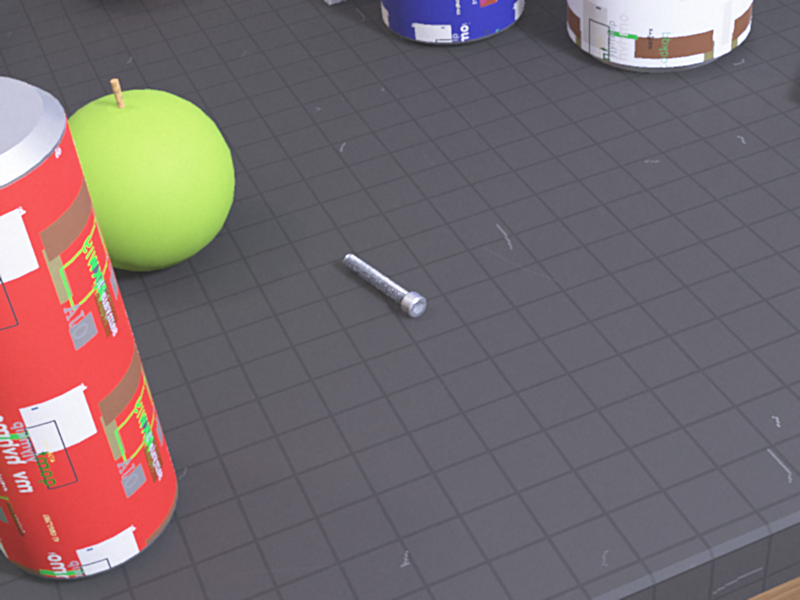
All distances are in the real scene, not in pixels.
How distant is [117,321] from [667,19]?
11.41 inches

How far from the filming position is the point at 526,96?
1.734 feet

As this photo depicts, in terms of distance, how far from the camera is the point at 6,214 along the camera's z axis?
27.5cm

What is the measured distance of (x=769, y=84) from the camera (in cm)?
51.8

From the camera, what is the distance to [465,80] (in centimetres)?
54.4

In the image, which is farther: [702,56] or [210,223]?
[702,56]

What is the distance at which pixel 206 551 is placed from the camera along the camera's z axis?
355 mm

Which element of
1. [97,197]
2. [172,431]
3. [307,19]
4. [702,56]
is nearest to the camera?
[172,431]

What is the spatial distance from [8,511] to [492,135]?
0.842 ft

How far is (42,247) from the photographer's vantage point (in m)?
0.28

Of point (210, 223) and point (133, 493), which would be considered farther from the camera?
point (210, 223)

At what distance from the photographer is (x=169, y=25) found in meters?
0.61

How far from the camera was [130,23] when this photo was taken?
61.7 cm

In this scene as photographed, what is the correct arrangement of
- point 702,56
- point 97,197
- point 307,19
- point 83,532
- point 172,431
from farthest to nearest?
point 307,19, point 702,56, point 97,197, point 172,431, point 83,532

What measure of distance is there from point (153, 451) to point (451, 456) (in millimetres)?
88

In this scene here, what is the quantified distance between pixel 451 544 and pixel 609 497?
0.05m

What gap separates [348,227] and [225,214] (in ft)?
0.16

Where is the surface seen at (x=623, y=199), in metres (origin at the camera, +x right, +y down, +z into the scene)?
(0.083, -0.037, 0.466)

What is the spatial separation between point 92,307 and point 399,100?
25.7 centimetres

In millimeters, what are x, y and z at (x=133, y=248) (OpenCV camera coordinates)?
(-91, -18, 429)

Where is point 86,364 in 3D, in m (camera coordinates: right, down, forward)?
(-0.077, 0.016, 0.309)

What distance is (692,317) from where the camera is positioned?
412mm
